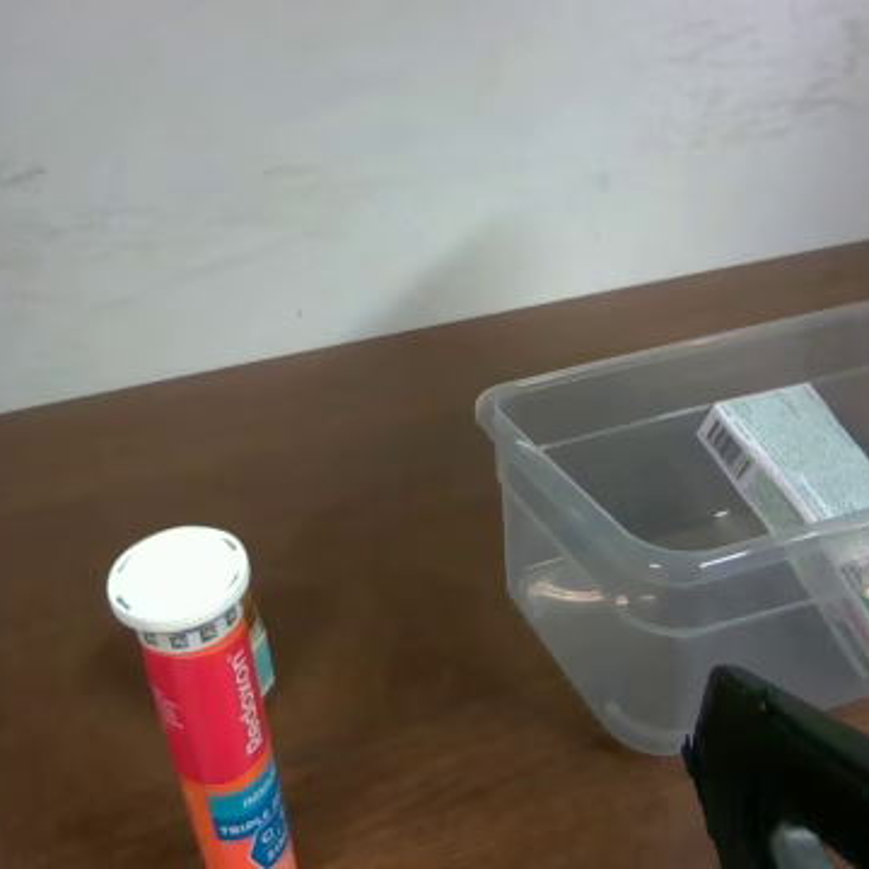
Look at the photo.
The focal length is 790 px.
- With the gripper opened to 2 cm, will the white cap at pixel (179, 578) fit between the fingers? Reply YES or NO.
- NO.
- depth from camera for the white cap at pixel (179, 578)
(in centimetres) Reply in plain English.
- The white cap at pixel (179, 578) is at a depth of 18.5 cm.
